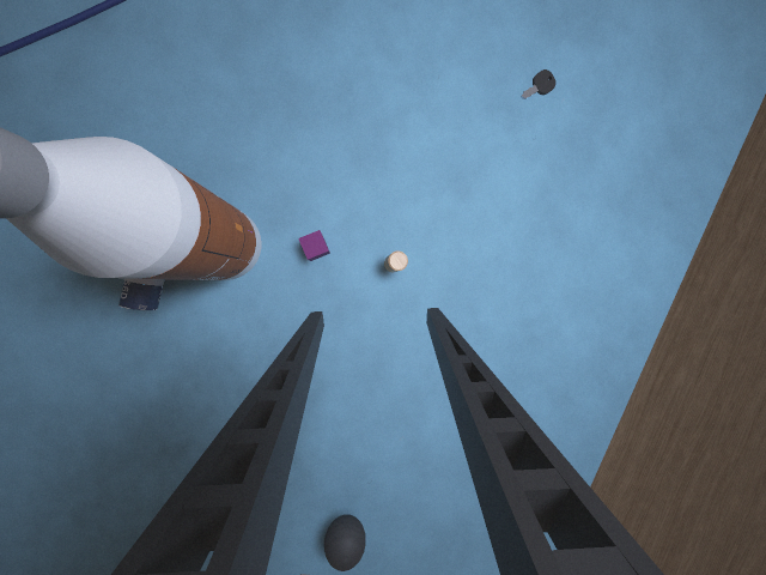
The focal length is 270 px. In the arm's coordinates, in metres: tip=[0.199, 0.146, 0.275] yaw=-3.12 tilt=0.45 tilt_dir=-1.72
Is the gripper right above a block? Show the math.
Block: pixel (314, 246)
Going straight down, the gripper lands at: (359, 294)
Offset right in the image ≈ -0.040 m
Offset up in the image ≈ 0.046 m
Image right, in the arm's axes = (cos(yaw), sin(yaw)) = (cos(-3.12), sin(-3.12)) = (-1.000, -0.022)
Image up, in the arm's axes = (-sin(yaw), cos(yaw)) = (0.022, -1.000)
Move = offset right × image right + offset up × image up = -0.040 × (-1.000, -0.022) + 0.046 × (0.022, -1.000) = (0.041, -0.045) m
New position = tip + move = (0.199, 0.146) + (0.041, -0.045) = (0.240, 0.101) m
Length of the move = √(0.041² + (-0.045)²) = 0.061 m
Lined up (within 0.02 m)? 0.061 ≥ 0.02, so no
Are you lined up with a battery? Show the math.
Battery: pixel (141, 294)
Going straight down, the gripper lands at: (359, 294)
Offset right in the image ≈ -0.182 m
Offset up in the image ≈ 0.008 m
Image right, in the arm's axes = (cos(yaw), sin(yaw)) = (cos(-3.12), sin(-3.12)) = (-1.000, -0.022)
Image up, in the arm's axes = (-sin(yaw), cos(yaw)) = (0.022, -1.000)
Move = offset right × image right + offset up × image up = -0.182 × (-1.000, -0.022) + 0.008 × (0.022, -1.000) = (0.182, -0.004) m
New position = tip + move = (0.199, 0.146) + (0.182, -0.004) = (0.381, 0.142) m
Length of the move = √(0.182² + (-0.004)²) = 0.182 m
Lined up (within 0.02 m)? 0.182 ≥ 0.02, so no
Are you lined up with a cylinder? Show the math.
Cylinder: pixel (396, 261)
Going straight down, the gripper lands at: (359, 294)
Offset right in the image ≈ 0.033 m
Offset up in the image ≈ 0.029 m
Image right, in the arm's axes = (cos(yaw), sin(yaw)) = (cos(-3.12), sin(-3.12)) = (-1.000, -0.022)
Image up, in the arm's axes = (-sin(yaw), cos(yaw)) = (0.022, -1.000)
Move = offset right × image right + offset up × image up = 0.033 × (-1.000, -0.022) + 0.029 × (0.022, -1.000) = (-0.032, -0.030) m
New position = tip + move = (0.199, 0.146) + (-0.032, -0.030) = (0.167, 0.116) m
Length of the move = √((-0.032)² + (-0.030)²) = 0.044 m
Lined up (within 0.02 m)? 0.044 ≥ 0.02, so no
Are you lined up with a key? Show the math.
Key: pixel (540, 84)
Going straight down, the gripper lands at: (359, 294)
Offset right in the image ≈ 0.196 m
Offset up in the image ≈ 0.214 m
Image right, in the arm's axes = (cos(yaw), sin(yaw)) = (cos(-3.12), sin(-3.12)) = (-1.000, -0.022)
Image up, in the arm's axes = (-sin(yaw), cos(yaw)) = (0.022, -1.000)
Move = offset right × image right + offset up × image up = 0.196 × (-1.000, -0.022) + 0.214 × (0.022, -1.000) = (-0.191, -0.218) m
New position = tip + move = (0.199, 0.146) + (-0.191, -0.218) = (0.008, -0.072) m
Length of the move = √((-0.191)² + (-0.218)²) = 0.290 m
Lined up (within 0.02 m)? 0.290 ≥ 0.02, so no
